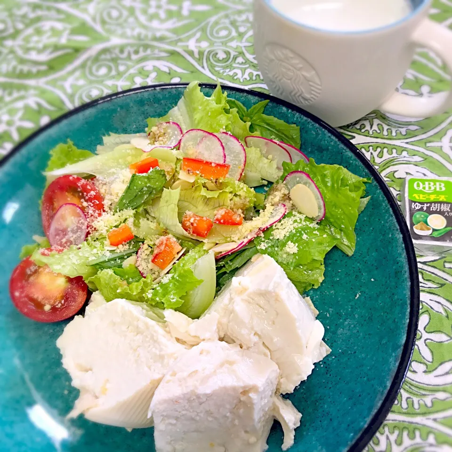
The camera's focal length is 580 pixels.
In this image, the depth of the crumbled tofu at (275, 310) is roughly 9.0 inches.
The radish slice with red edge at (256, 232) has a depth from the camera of 10.1 inches.
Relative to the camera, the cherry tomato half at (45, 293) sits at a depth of 10.0 inches.
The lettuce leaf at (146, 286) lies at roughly 9.8 inches from the camera.
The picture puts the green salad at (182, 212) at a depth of 10.5 inches.
